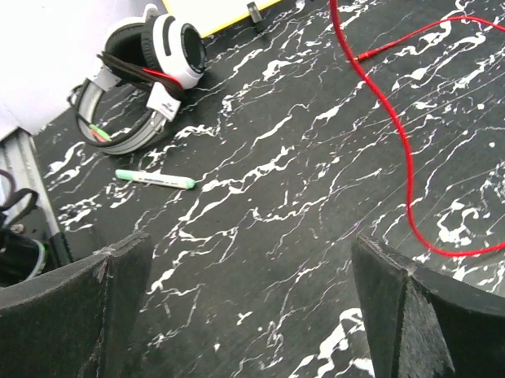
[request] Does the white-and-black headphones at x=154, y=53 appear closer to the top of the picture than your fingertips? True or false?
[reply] true
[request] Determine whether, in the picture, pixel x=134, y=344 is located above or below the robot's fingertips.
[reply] below
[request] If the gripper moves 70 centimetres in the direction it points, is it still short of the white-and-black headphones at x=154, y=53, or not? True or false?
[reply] false
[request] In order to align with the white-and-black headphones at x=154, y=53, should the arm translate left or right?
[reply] left
